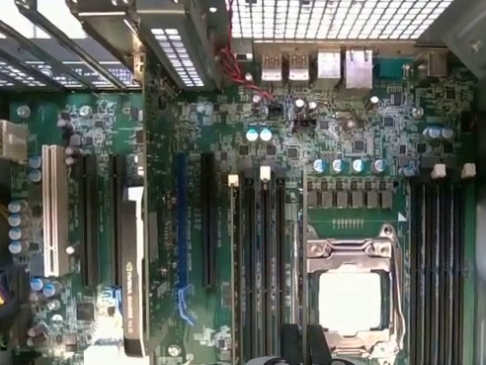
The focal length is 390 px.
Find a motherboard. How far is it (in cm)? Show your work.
Pixel: (353, 247)
Endpoints: (10, 248), (473, 237)
Span in the image = sqrt((473 - 10)**2 + (248 - 237)**2) = 463 px
Physical span ~ 31.7 cm
Depth = focal length * physical span / span in the image = 390 * 31.7 / 463 = 26.7 cm
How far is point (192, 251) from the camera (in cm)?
26.9
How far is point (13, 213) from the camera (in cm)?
25.8
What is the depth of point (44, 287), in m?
0.257
